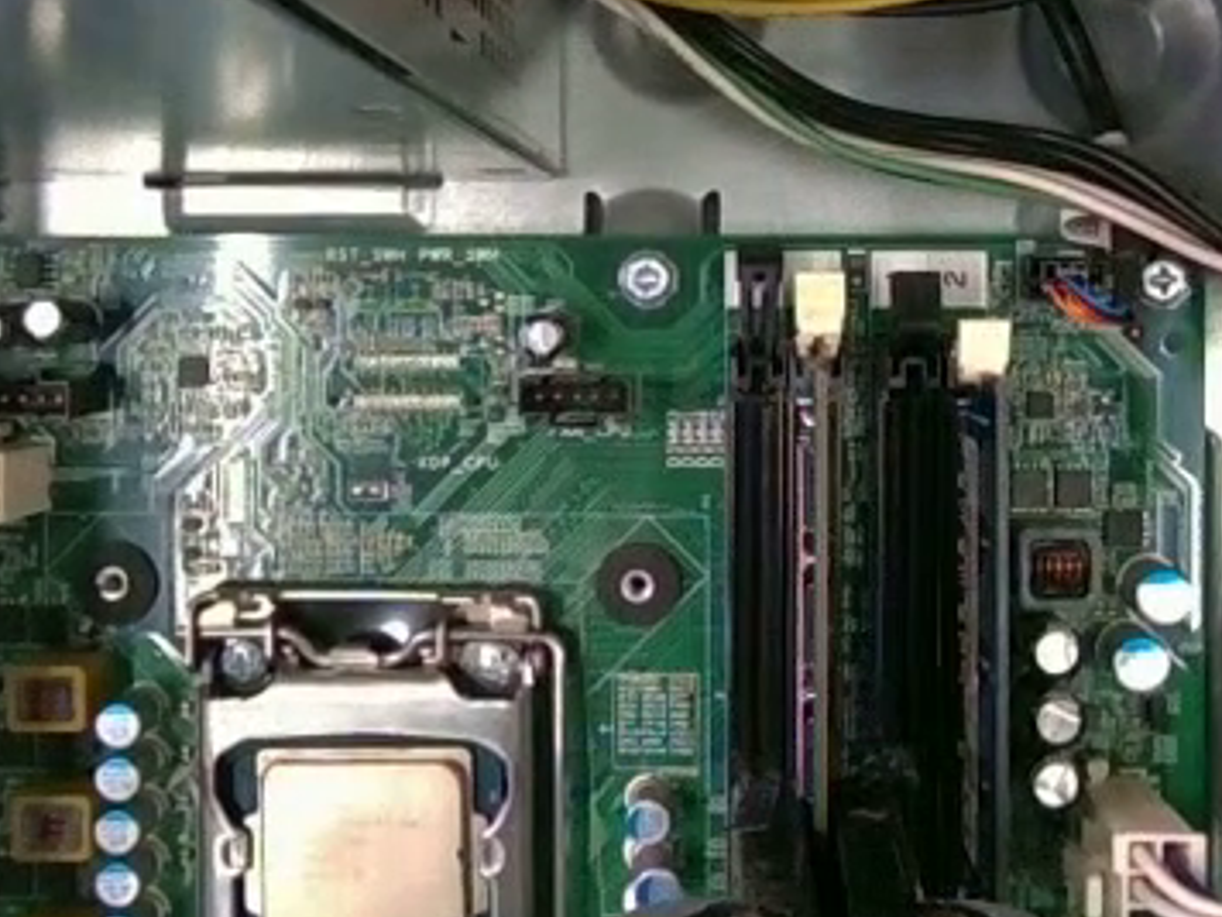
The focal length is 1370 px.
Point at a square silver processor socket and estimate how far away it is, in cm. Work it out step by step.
Location: (362, 880)
Edges: (251, 866), (471, 860)
Size in the image = sqrt((471 - 251)**2 + (866 - 860)**2) = 220 px
Physical size ~ 3.1 cm
Depth = focal length * physical size / size in the image = 1370 * 3.1 / 220 = 19.3 cm
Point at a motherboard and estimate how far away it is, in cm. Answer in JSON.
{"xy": [163, 633], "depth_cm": 19.3}
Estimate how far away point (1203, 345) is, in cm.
19.2
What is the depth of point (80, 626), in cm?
19.3
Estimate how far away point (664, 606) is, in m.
0.192
